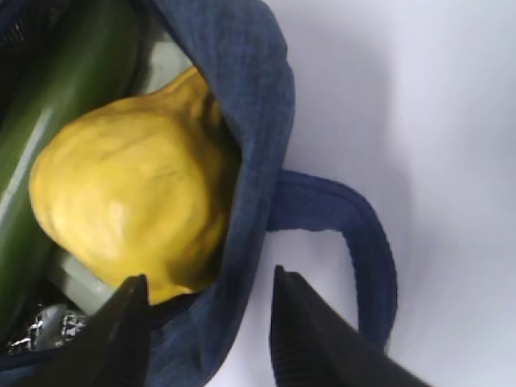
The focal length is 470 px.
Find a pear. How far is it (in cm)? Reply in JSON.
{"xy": [131, 200], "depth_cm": 12.8}
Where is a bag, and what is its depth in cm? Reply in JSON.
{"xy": [255, 139], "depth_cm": 12.1}
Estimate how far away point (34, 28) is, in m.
0.186
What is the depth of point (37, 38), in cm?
18.9
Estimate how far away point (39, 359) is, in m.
0.179
